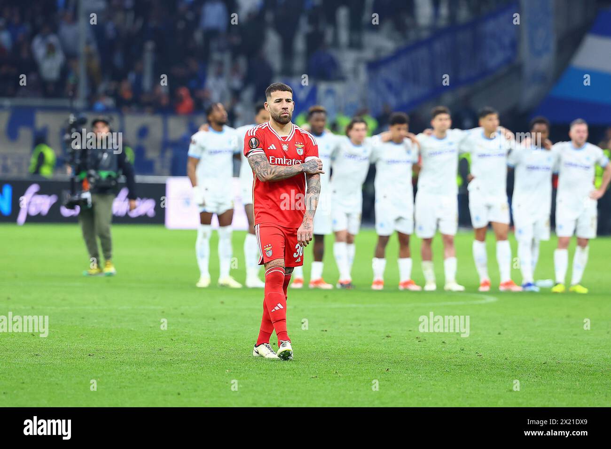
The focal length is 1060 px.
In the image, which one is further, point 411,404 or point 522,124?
point 522,124

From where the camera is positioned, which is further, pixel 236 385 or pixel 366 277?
pixel 366 277

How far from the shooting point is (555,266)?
14.5m

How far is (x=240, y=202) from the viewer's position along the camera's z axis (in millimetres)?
25547

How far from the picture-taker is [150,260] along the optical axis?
17969 mm

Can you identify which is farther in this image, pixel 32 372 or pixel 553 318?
pixel 553 318

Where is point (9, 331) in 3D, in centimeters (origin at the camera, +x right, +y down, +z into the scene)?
(-264, 96, 948)

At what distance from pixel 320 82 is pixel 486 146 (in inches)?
622

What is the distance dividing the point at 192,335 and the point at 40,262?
8462 mm

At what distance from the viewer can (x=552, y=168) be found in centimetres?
1469

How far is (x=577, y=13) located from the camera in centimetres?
3191

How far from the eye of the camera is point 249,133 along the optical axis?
8.25m

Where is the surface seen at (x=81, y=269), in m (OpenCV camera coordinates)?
(-3.47, 0.70, 16.44)

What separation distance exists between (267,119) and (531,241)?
4146mm

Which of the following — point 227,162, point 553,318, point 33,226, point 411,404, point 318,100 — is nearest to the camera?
point 411,404

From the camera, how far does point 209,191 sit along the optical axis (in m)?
13.9

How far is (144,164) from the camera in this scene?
1086 inches

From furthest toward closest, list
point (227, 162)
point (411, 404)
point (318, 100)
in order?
1. point (318, 100)
2. point (227, 162)
3. point (411, 404)

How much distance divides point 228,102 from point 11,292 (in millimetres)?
18299

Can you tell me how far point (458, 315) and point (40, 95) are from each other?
20.9 m

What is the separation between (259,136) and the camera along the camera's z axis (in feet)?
26.9

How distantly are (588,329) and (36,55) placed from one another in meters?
22.8

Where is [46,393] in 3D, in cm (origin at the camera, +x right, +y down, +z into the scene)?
(-161, 105, 660)
